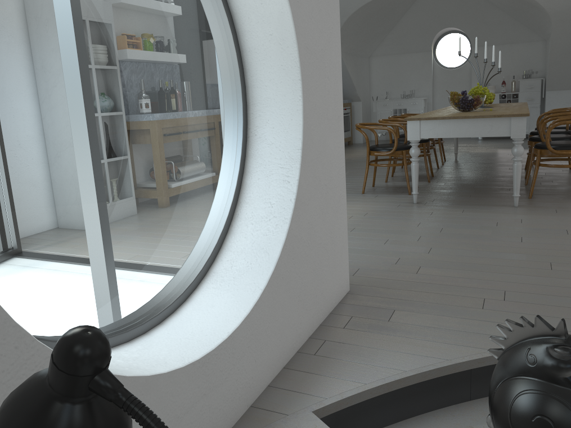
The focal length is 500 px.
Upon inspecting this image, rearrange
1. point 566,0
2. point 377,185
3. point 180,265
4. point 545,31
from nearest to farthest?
1. point 377,185
2. point 566,0
3. point 545,31
4. point 180,265

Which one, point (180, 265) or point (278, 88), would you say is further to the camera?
point (180, 265)

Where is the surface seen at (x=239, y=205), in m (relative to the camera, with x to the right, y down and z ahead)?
(-0.19, -0.04, 2.08)

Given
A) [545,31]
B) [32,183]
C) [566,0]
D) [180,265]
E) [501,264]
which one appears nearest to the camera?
[501,264]

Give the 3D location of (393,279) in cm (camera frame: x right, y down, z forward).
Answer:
(60, 37, 279)

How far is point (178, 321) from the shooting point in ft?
5.49

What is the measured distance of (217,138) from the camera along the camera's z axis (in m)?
35.1

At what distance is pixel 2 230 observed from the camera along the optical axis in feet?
117

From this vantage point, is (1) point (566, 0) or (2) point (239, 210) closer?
(2) point (239, 210)

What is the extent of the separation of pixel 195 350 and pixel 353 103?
32.5 ft

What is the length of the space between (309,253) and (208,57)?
35.1 metres

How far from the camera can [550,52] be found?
327 inches

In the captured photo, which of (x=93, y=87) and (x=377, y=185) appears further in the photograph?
(x=93, y=87)

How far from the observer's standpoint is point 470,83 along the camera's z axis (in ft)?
34.5

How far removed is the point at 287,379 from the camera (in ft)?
6.12

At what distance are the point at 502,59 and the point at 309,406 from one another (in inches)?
400

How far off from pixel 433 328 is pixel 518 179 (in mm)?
2562

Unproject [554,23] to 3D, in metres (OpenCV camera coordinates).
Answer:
(4.22, -2.99, 7.74)

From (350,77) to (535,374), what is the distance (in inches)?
366

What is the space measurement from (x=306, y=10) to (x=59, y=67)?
18.9m

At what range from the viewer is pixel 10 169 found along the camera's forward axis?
1840cm

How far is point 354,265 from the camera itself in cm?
305

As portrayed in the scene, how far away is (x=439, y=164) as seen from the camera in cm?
703
